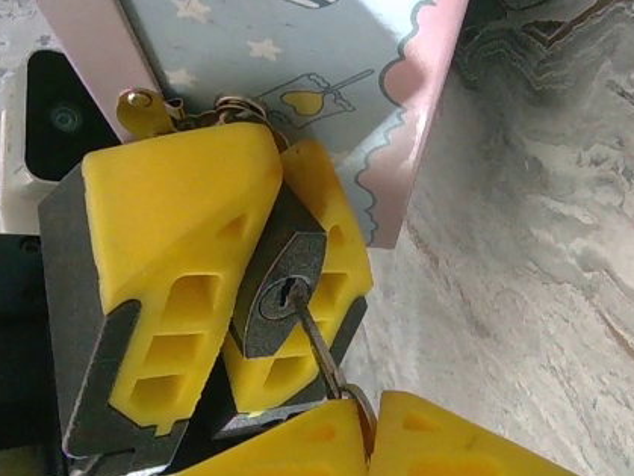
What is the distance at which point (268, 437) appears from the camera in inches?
3.14

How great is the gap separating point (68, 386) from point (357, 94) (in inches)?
3.04

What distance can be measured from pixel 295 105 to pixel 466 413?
18.3 cm

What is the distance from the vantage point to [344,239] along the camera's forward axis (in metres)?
0.122

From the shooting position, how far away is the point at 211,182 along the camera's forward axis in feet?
0.346

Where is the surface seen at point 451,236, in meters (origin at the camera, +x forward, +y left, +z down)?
(0.243, -0.056, -0.001)

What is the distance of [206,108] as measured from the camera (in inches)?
4.64

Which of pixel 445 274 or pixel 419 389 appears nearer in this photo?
pixel 445 274

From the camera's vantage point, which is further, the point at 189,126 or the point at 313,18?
the point at 189,126

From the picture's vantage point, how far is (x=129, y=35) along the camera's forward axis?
10.2 centimetres

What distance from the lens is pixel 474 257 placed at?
22.1 centimetres

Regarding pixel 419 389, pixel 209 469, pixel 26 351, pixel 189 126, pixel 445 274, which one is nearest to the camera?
pixel 209 469

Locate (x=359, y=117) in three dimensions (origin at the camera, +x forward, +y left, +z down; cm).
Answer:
(11.7, -0.9, -2.4)

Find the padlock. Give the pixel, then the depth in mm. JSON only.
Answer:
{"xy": [276, 301], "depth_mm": 118}

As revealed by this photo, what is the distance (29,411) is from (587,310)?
0.138 m

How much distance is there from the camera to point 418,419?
0.270 feet

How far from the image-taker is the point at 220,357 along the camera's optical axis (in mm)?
135

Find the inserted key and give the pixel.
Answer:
[324, 361]

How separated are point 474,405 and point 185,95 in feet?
0.601
